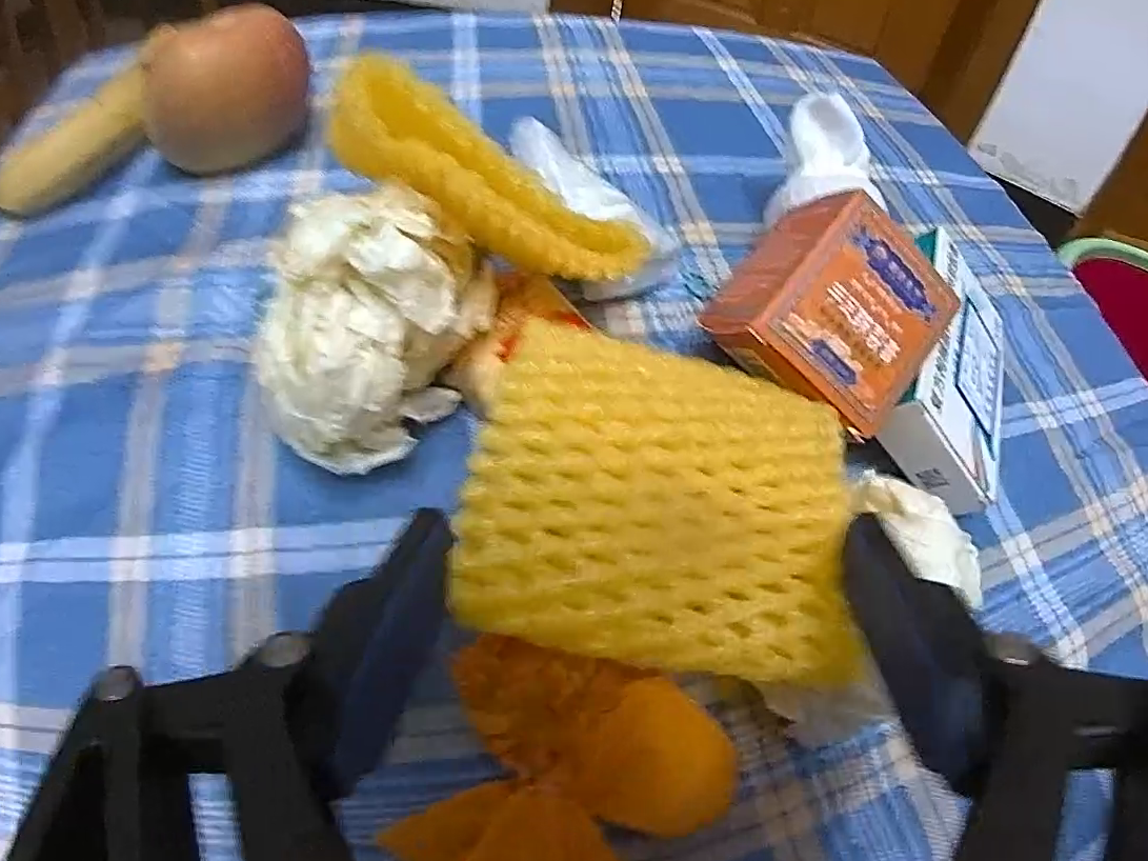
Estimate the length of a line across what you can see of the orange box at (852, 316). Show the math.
Real size ≈ 5.3 cm
Edges: (757, 245), (919, 366)
Apparent size = √((919 - 757)² + (366 - 245)²) = 202 px
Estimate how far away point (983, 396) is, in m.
0.186
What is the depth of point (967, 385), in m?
0.181
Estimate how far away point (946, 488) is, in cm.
17.0
